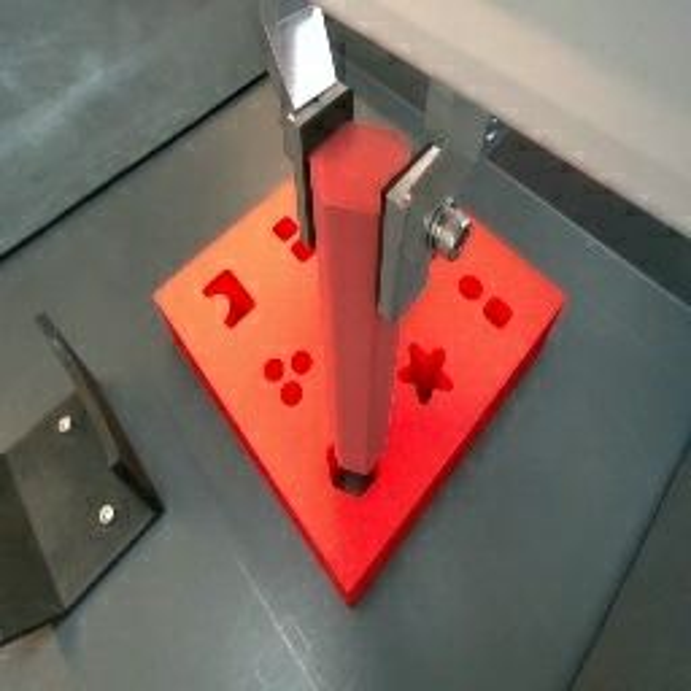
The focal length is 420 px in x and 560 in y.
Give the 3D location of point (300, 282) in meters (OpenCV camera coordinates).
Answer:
(-0.029, -0.037, 0.334)

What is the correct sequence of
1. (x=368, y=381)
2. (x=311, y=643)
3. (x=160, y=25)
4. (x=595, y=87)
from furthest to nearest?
1. (x=160, y=25)
2. (x=311, y=643)
3. (x=368, y=381)
4. (x=595, y=87)

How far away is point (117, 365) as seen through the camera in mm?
367

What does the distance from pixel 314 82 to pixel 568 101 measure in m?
0.081

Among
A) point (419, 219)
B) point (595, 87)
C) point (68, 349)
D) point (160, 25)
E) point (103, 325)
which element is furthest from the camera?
point (160, 25)

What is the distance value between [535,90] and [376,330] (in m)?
0.091

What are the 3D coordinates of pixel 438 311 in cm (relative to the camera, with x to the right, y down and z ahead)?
(7.6, -1.9, 31.6)

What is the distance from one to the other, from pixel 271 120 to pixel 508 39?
48.0 centimetres

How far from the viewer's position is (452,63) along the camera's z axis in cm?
7.6

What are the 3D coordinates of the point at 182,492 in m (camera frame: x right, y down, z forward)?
(-0.118, 0.084, 0.318)

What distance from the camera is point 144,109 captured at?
18.83 inches

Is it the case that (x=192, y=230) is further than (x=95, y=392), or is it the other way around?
(x=192, y=230)

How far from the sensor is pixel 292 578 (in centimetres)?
28.9

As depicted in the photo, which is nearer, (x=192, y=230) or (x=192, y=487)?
(x=192, y=487)

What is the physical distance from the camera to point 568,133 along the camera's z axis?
0.067m

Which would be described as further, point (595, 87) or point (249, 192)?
point (249, 192)

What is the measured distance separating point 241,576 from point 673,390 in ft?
1.158

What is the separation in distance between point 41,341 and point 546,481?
439 mm

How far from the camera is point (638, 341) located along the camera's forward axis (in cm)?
35.6

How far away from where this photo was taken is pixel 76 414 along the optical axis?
343mm

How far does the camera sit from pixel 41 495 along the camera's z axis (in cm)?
31.5

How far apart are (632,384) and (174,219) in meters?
0.442

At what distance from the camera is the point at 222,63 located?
51.7cm
